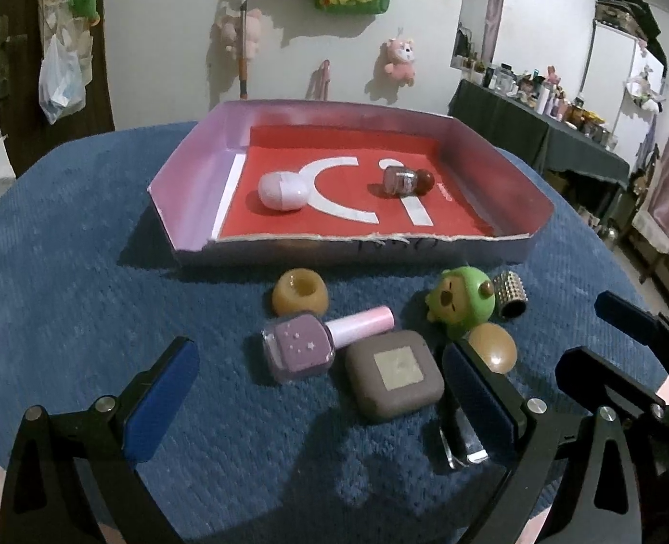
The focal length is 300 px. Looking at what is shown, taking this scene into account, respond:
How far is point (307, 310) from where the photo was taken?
6.22 inches

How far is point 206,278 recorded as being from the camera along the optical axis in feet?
0.60

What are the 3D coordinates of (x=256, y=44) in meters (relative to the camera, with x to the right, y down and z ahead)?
(-0.289, -0.875, 0.870)

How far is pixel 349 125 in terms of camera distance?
318mm

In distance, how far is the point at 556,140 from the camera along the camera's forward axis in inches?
33.03

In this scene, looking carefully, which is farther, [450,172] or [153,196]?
[450,172]

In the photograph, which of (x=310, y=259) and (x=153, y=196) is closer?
(x=153, y=196)

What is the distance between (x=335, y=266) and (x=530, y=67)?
189.2cm

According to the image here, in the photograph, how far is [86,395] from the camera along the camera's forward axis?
11.2cm

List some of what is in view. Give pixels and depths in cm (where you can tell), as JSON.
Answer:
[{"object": "blue-carpeted desk", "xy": [57, 219]}, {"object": "white egg-shaped case", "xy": [284, 191], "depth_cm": 22.8}, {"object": "small bottle", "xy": [401, 180], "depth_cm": 27.3}, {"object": "pink tray", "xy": [187, 175], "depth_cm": 20.0}, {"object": "purple nail polish bottle", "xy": [301, 346], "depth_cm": 14.3}]

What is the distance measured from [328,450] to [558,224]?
1.211ft

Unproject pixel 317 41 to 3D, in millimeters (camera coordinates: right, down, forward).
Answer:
(-56, -951, 960)

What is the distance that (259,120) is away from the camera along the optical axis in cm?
30.0

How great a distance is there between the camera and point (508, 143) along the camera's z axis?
102.1 centimetres

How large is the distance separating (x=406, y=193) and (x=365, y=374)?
201mm

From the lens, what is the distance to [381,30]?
0.96 m

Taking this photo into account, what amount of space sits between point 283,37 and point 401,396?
1304 mm

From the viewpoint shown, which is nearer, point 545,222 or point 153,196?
point 153,196
